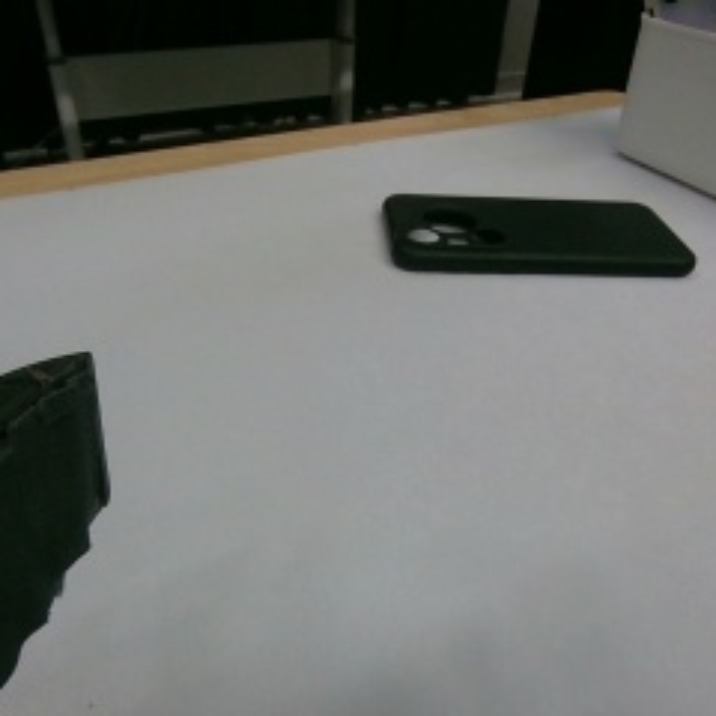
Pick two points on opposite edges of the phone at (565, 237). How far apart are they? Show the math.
Actual size ≈ 16.2 cm
Opposite edges: (388, 231), (680, 241)
Size in the image = √((680 − 388)² + (241 − 231)²) = 292 px
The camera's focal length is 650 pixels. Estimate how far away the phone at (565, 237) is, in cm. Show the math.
Depth = focal length × actual size ÷ size in the image = 650 × 16.2 ÷ 292 = 36.1 cm
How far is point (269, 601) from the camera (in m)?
0.180
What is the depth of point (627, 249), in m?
0.344
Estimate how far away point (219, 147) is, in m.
0.507
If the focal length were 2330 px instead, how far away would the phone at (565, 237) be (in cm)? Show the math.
Depth = focal length × actual size ÷ size in the image = 2330 × 16.2 ÷ 292 = 129.3 cm
